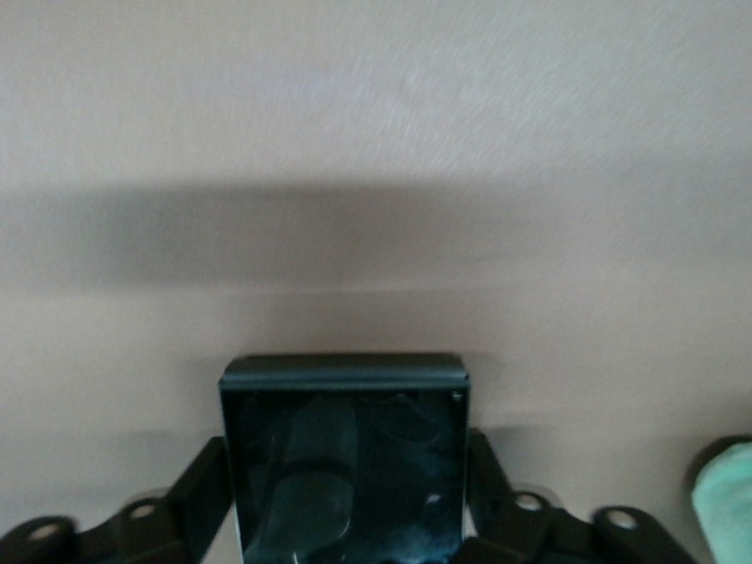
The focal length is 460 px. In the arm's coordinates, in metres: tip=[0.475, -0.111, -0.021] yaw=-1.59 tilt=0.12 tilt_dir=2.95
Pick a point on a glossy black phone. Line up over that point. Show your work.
Glossy black phone: at (346, 413)
Going straight down, the gripper lands at: (348, 449)
Error right in the image ≈ 0.002 m
Error up in the image ≈ 0.033 m
Image right, in the arm's axes = (cos(yaw), sin(yaw)) = (cos(-1.59), sin(-1.59)) = (-0.019, -1.000)
Image up, in the arm's axes = (-sin(yaw), cos(yaw)) = (1.000, -0.019)
Move = error right · image right + error up · image up = 0.002 · (-0.019, -1.000) + 0.033 · (1.000, -0.019) = (0.033, -0.003) m
Target = tip + move = (0.475, -0.111) + (0.033, -0.003) = (0.508, -0.114) m
Length of the move = √(0.033² + (-0.003)²) = 0.033 m
Lined up before the move (within 0.02 m)? 0.033 ≥ 0.02, so no
